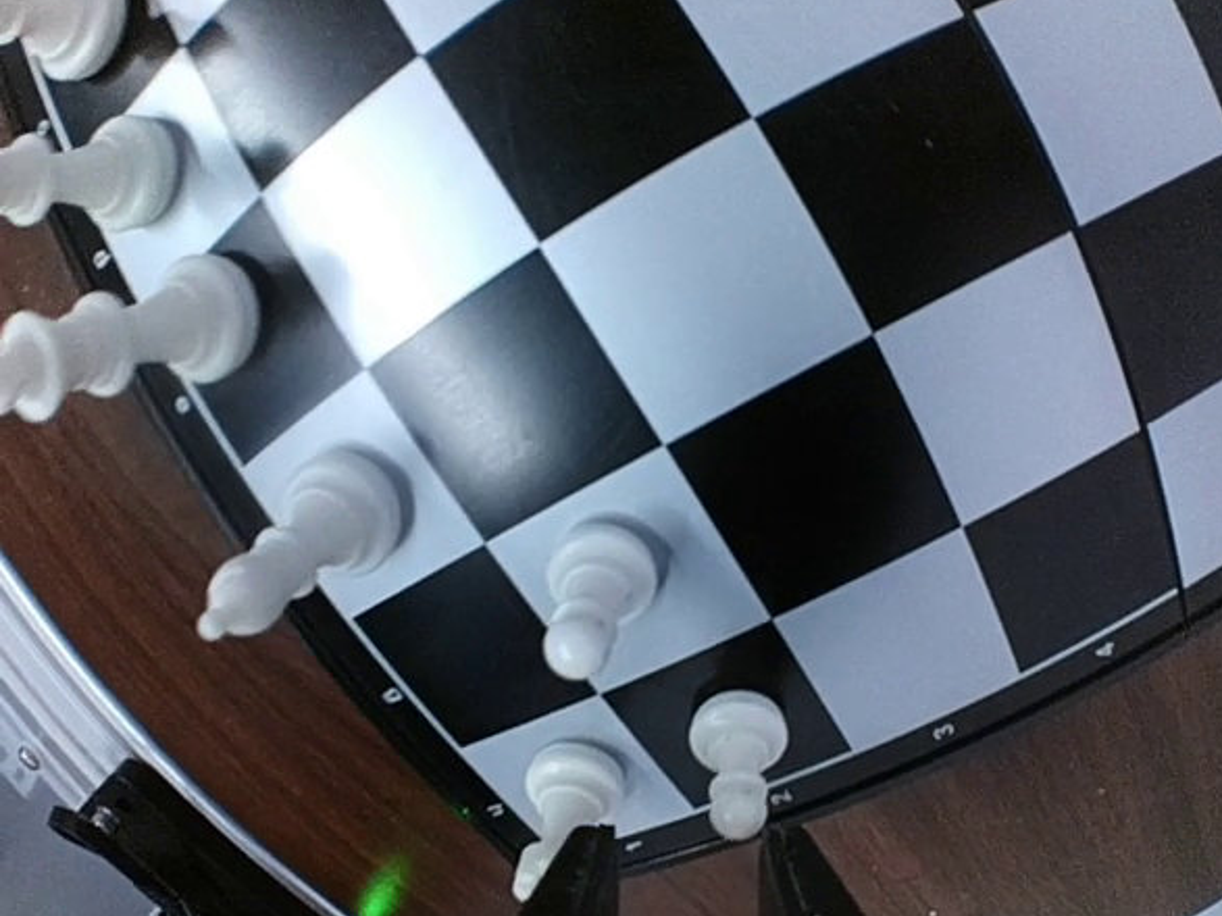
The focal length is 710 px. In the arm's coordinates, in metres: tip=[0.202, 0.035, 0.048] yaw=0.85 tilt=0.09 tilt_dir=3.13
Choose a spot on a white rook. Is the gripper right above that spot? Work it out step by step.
White rook: pixel (121, 175)
Where the gripper would land: (695, 752)
Offset right in the picture ≈ -0.083 m
Offset up in the picture ≈ 0.102 m
Picture right, in the arm's axes = (cos(yaw), sin(yaw)) = (cos(0.85), sin(0.85)) = (0.660, 0.751)
Picture up, in the arm's axes = (-sin(yaw), cos(yaw)) = (-0.751, 0.660)
Move = offset right * picture right + offset up * picture up = -0.083 * (0.660, 0.751) + 0.102 * (-0.751, 0.660) = (-0.131, 0.005) m
Target = tip + move = (0.202, 0.035) + (-0.131, 0.005) = (0.071, 0.040) m
Distance to move = sqrt((-0.131)^2 + 0.005^2) = 0.131 m
Lined up (within 0.02 m)? 0.131 >= 0.02, so no
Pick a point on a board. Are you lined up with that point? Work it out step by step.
Board: pixel (912, 302)
Where the gripper would land: (695, 752)
Offset right in the picture ≈ 0.029 m
Offset up in the picture ≈ 0.075 m
Picture right, in the arm's axes = (cos(yaw), sin(yaw)) = (cos(0.85), sin(0.85)) = (0.660, 0.751)
Picture up, in the arm's axes = (-sin(yaw), cos(yaw)) = (-0.751, 0.660)
Move = offset right * picture right + offset up * picture up = 0.029 * (0.660, 0.751) + 0.075 * (-0.751, 0.660) = (-0.037, 0.071) m
Target = tip + move = (0.202, 0.035) + (-0.037, 0.071) = (0.165, 0.106) m
Distance to move = sqrt((-0.037)^2 + 0.071^2) = 0.080 m
Lined up (within 0.02 m)? 0.080 >= 0.02, so no
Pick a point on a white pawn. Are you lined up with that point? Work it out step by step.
White pawn: pixel (737, 729)
Where the gripper would land: (695, 752)
Offset right in the picture ≈ 0.007 m
Offset up in the picture ≈ 0.010 m
Picture right, in the arm's axes = (cos(yaw), sin(yaw)) = (cos(0.85), sin(0.85)) = (0.660, 0.751)
Picture up, in the arm's axes = (-sin(yaw), cos(yaw)) = (-0.751, 0.660)
Move = offset right * picture right + offset up * picture up = 0.007 * (0.660, 0.751) + 0.010 * (-0.751, 0.660) = (-0.003, 0.012) m
Target = tip + move = (0.202, 0.035) + (-0.003, 0.012) = (0.199, 0.047) m
Distance to move = sqrt((-0.003)^2 + 0.012^2) = 0.012 m
Lined up (within 0.02 m)? 0.012 < 0.02, so yes
